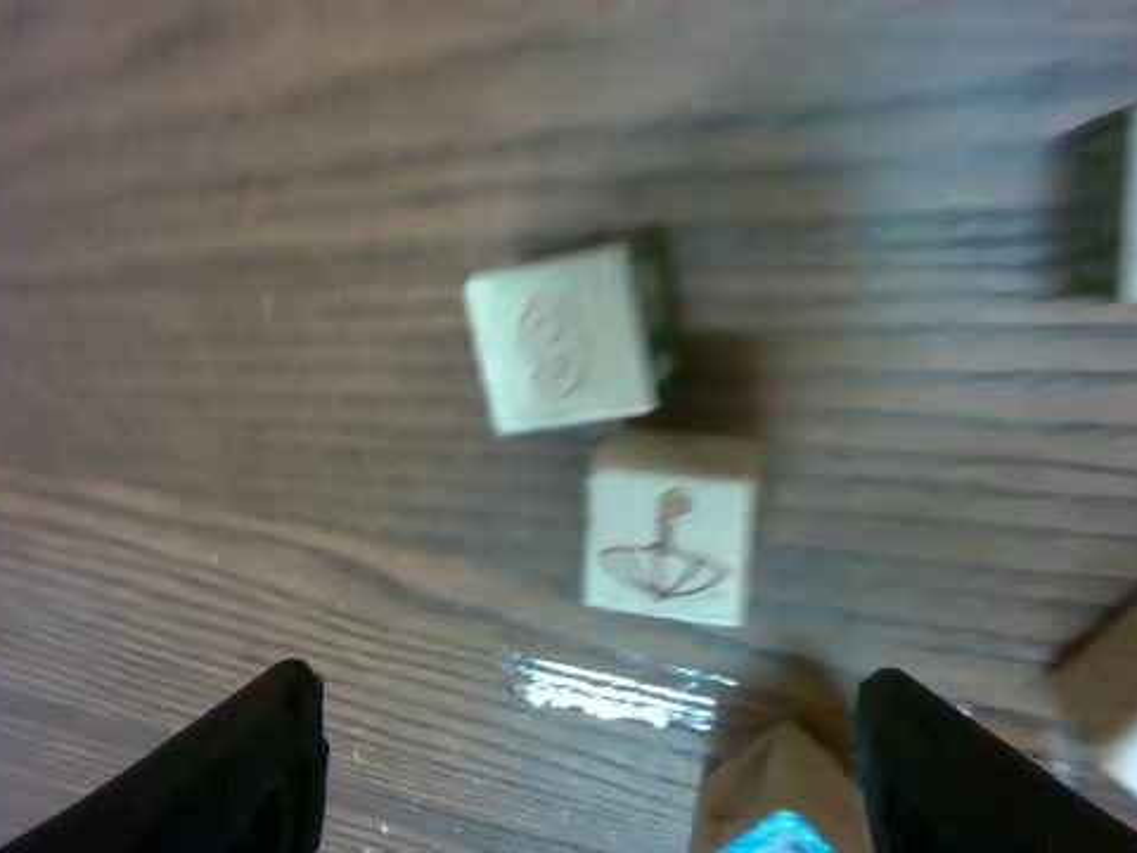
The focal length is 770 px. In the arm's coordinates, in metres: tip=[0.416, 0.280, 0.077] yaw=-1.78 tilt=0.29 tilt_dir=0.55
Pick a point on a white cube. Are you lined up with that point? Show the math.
White cube: pixel (671, 477)
Going straight down, the gripper lands at: (665, 550)
Offset right in the image ≈ 0.001 m
Offset up in the image ≈ 0.015 m
Image right, in the arm's axes = (cos(yaw), sin(yaw)) = (cos(-1.78), sin(-1.78)) = (-0.208, -0.978)
Image up, in the arm's axes = (-sin(yaw), cos(yaw)) = (0.978, -0.208)
Move = offset right × image right + offset up × image up = 0.001 × (-0.208, -0.978) + 0.015 × (0.978, -0.208) = (0.014, -0.004) m
New position = tip + move = (0.416, 0.280) + (0.014, -0.004) = (0.430, 0.276) m
Length of the move = √(0.014² + (-0.004)²) = 0.015 m
Lined up (within 0.02 m)? 0.015 < 0.02, so yes
